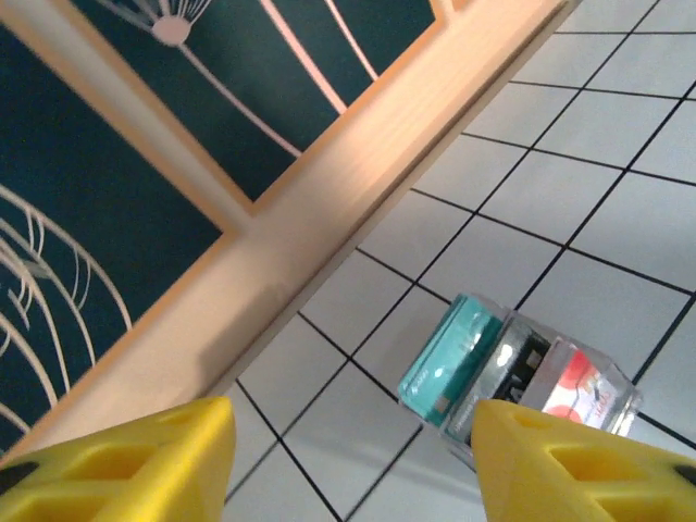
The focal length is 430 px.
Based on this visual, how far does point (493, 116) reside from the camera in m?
0.53

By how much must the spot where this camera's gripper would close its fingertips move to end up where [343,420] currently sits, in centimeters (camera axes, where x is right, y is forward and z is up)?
(-0.4, 29.1, -10.6)

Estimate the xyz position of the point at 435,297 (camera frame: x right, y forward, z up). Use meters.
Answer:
(0.086, 0.415, -0.033)

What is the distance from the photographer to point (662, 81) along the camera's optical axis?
43.9 cm

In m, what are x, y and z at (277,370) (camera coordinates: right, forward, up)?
(-0.072, 0.452, -0.112)

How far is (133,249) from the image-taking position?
396 millimetres

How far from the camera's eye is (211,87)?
38.5 cm

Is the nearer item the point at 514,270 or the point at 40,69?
the point at 40,69

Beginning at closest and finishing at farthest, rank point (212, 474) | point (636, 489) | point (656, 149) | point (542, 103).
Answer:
point (636, 489) → point (212, 474) → point (656, 149) → point (542, 103)

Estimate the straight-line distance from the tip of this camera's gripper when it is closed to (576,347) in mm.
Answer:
237

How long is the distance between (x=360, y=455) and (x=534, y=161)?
0.34 m

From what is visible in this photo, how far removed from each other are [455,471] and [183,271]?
1.009 feet

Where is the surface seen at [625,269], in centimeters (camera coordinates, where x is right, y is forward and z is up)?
(22.7, 34.6, -0.5)

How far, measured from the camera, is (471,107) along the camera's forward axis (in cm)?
57.0

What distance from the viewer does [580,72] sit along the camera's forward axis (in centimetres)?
50.3

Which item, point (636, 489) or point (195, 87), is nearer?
point (636, 489)

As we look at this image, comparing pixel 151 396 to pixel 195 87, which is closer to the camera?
pixel 195 87

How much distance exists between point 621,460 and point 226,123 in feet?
1.33

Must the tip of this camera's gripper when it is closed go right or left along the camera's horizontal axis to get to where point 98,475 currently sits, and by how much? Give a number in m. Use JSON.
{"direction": "left", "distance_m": 0.042}

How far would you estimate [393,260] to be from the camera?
1.532ft

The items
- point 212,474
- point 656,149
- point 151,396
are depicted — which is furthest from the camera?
point 151,396

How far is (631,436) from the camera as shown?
281mm

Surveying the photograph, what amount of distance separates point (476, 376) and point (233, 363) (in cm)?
31.0

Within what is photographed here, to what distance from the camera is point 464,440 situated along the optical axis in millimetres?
277

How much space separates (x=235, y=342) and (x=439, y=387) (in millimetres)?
280

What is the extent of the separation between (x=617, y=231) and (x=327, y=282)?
288 mm

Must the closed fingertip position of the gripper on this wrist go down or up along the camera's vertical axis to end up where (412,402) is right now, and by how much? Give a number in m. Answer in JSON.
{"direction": "down", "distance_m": 0.061}
